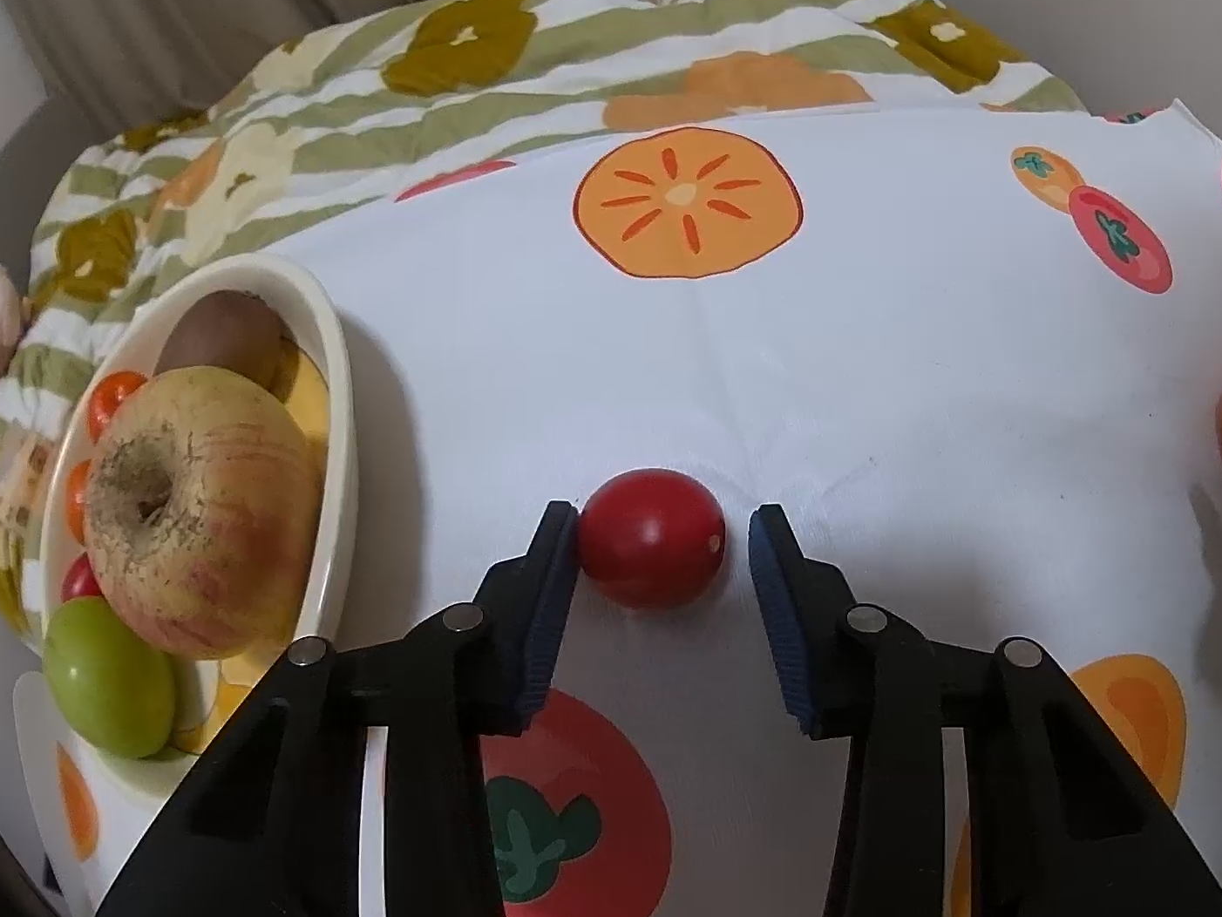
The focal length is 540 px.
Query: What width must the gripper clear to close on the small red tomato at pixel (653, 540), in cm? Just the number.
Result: 3.1
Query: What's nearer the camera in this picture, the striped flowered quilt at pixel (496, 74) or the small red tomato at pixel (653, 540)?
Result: small red tomato
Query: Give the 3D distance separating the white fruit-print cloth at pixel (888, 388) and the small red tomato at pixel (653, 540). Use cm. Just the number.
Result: 8.3
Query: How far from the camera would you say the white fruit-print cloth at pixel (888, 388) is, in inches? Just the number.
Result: 5.6
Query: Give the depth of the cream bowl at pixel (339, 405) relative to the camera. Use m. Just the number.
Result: 0.116
